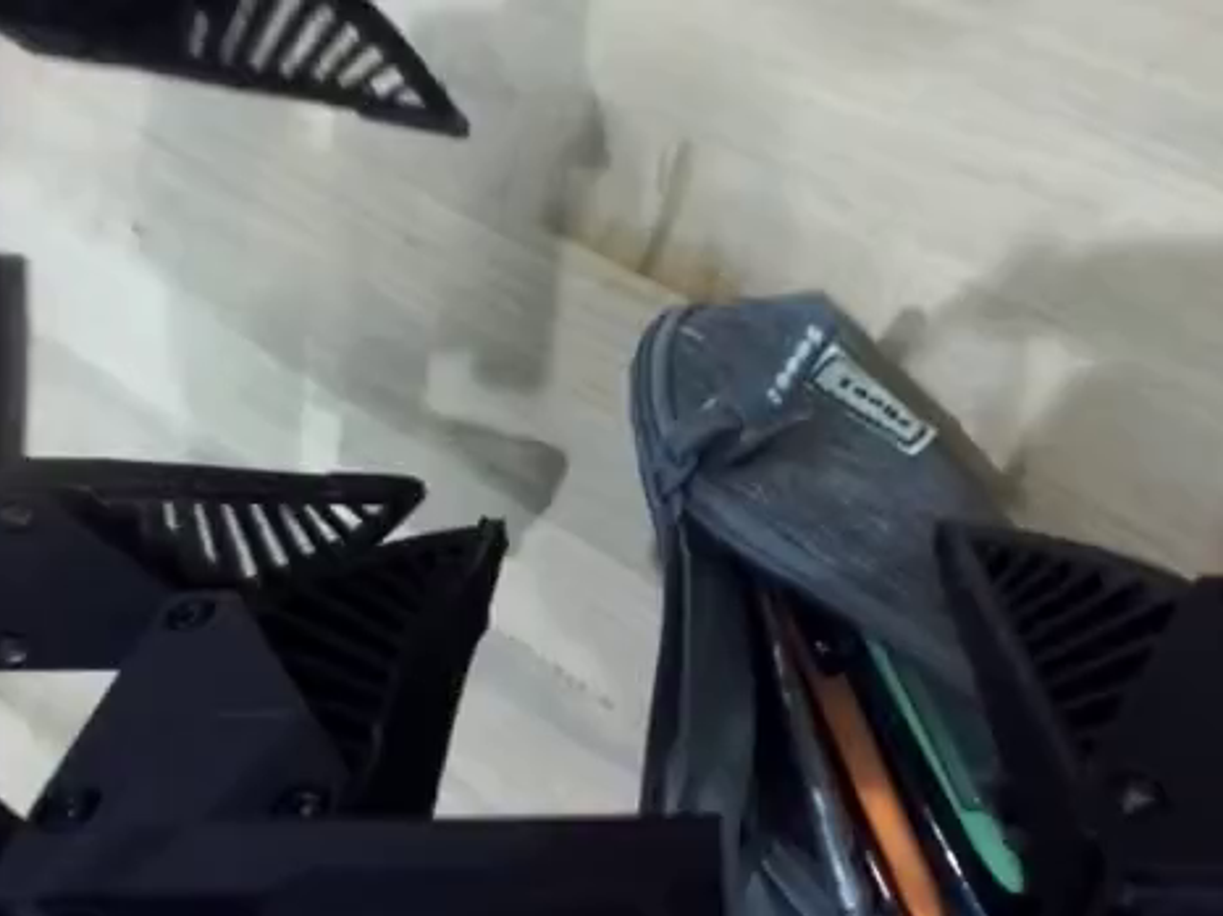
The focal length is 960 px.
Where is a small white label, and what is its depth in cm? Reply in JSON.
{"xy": [841, 379], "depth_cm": 26.0}
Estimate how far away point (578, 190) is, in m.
0.32
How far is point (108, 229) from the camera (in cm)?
39.4
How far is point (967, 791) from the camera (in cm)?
26.6
